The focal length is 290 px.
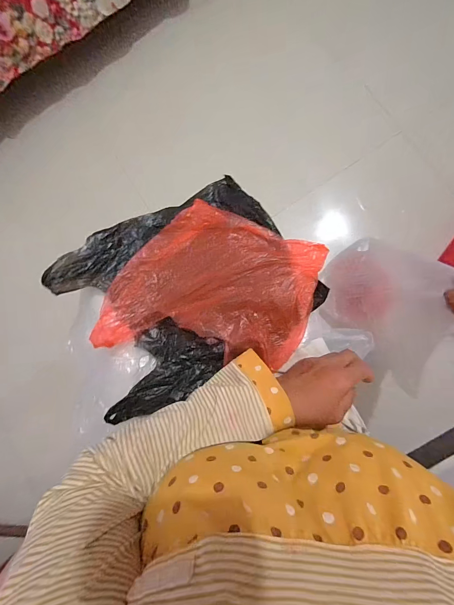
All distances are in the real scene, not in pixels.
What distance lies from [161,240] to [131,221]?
7.0cm

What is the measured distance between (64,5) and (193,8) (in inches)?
17.15

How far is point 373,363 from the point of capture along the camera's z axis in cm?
75.5

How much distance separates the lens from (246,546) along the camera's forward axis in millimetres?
190

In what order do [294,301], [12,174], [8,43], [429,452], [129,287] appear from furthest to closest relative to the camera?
[12,174] > [8,43] > [429,452] > [129,287] > [294,301]

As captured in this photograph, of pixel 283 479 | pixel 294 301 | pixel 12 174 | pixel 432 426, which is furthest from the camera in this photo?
pixel 12 174

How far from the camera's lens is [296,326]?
0.38 m

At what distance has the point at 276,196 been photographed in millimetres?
1333

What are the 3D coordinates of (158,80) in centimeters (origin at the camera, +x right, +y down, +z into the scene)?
(-26.8, -86.6, 112.4)

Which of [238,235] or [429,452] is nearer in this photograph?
[238,235]

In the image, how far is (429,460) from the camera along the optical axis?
727 millimetres

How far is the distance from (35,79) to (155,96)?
413 millimetres

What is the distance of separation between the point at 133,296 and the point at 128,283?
0.02 metres

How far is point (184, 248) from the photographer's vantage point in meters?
0.43

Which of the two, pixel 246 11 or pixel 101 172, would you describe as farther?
pixel 101 172

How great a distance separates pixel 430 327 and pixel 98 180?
1.39 meters

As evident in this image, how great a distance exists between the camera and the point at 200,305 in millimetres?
412

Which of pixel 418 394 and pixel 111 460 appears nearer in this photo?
pixel 111 460

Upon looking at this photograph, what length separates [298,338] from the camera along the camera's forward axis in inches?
15.31

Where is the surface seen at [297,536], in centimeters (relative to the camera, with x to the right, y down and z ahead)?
(5.0, 16.6, 20.4)

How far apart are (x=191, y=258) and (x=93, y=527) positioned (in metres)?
0.32

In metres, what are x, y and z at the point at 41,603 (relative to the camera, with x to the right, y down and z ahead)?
(-0.113, 0.183, 0.175)
